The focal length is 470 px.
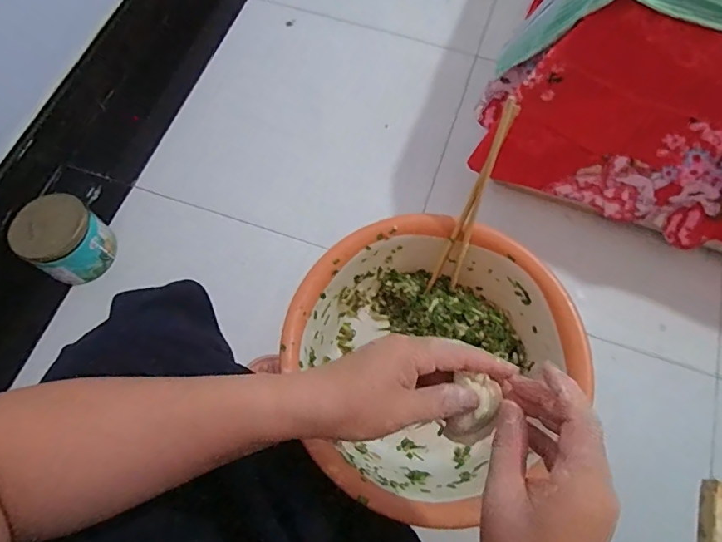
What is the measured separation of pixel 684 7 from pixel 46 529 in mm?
794

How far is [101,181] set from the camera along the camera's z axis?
1.079m

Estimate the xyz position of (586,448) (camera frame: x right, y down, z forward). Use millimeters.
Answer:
(117, 93, 248)

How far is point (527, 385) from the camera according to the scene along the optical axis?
303 mm

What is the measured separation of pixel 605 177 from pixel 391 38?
0.608 m

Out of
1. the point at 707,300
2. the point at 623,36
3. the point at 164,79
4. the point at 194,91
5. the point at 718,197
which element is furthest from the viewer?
the point at 164,79

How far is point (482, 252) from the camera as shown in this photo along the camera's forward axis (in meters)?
0.521

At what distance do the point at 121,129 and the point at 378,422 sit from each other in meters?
1.076

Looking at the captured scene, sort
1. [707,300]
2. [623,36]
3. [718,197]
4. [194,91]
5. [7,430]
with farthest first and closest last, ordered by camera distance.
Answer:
1. [194,91]
2. [707,300]
3. [718,197]
4. [623,36]
5. [7,430]

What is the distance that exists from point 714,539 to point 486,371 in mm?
171

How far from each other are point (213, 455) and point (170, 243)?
2.373 feet

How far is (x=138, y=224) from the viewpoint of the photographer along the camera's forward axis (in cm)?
94.0

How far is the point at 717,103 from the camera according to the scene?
2.127 ft

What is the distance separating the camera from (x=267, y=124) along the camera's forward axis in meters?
1.053

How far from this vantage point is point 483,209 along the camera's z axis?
100.7cm

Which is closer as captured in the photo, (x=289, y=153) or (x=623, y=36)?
(x=623, y=36)

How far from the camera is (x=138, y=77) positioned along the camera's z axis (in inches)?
43.06

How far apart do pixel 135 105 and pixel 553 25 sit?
92.8 cm

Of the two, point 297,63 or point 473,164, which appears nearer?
point 473,164

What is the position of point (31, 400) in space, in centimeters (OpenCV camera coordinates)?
(-20.4, 8.0, 28.7)

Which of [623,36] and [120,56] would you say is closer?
[623,36]

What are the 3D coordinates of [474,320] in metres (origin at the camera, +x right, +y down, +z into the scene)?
(0.127, 0.055, 0.530)

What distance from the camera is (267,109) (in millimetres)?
1055
